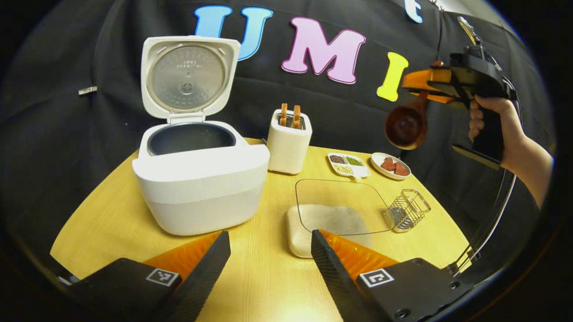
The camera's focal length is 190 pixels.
> the depth at point <242, 275>? Round it. Tell me briefly.
I'd estimate 27cm.
> How far off is point <382, 84> from point <308, 60>? Round it. Tell me briefly.
Estimated: 39cm.
> Estimate the distance from the camera to point <215, 19>. Round it. Tell me briefly.
That's 51cm.
> Can you tell how far point <389, 89> is from the camera? Round it. Tell me briefly.
It's roughly 77cm from the lens.
> distance camera point <194, 112>
Round it. Tell me briefly.
Somewhere near 45cm.
> How far is point <308, 60> from me, looking through this camera? Round it. Tell me briefly.
Maybe 68cm.
> How far is point <177, 235> to point <389, 89>? Round it. Tell me briefly.
Around 105cm.
